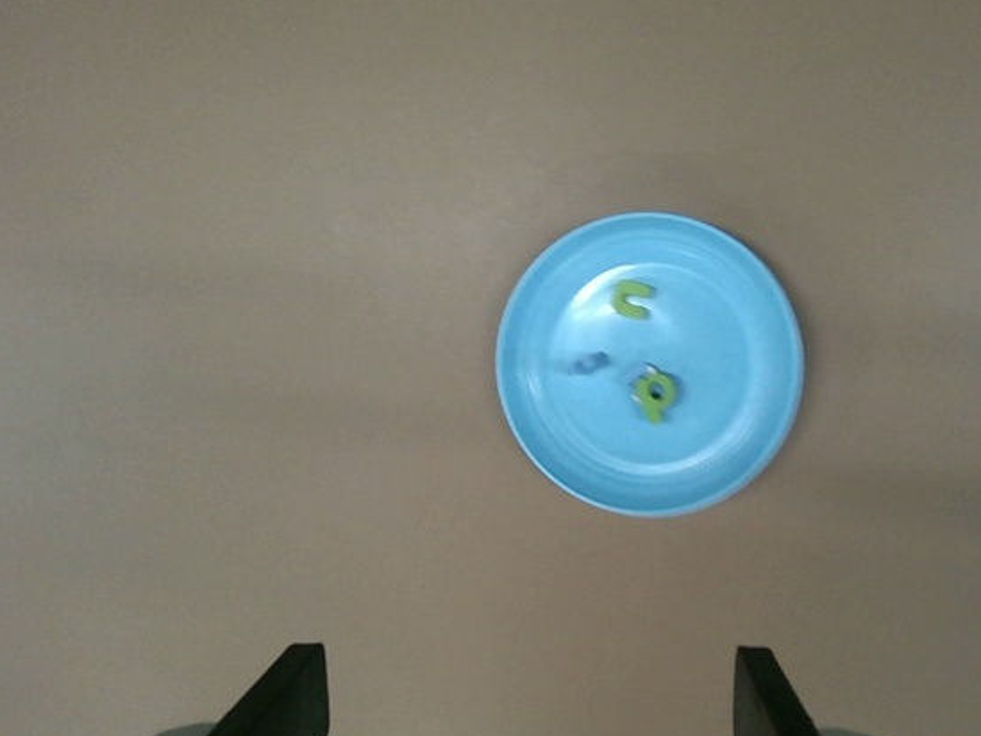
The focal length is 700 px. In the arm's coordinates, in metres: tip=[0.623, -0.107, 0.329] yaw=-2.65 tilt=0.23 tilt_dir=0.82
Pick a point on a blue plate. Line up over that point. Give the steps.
Blue plate: at (649, 345)
Where the gripper would land: (662, 437)
Error right in the picture ≈ -0.009 m
Error up in the picture ≈ 0.064 m
Picture right, in the arm's axes = (cos(yaw), sin(yaw)) = (cos(-2.65), sin(-2.65)) = (-0.882, -0.472)
Picture up, in the arm's axes = (-sin(yaw), cos(yaw)) = (0.472, -0.882)
Move = error right × picture right + error up × picture up = -0.009 × (-0.882, -0.472) + 0.064 × (0.472, -0.882) = (0.038, -0.052) m
Target = tip + move = (0.623, -0.107) + (0.038, -0.052) = (0.661, -0.159) m
Distance to move = √(0.038² + (-0.052)²) = 0.064 m
Lined up to begin with (within 0.02 m)? 0.064 ≥ 0.02, so no
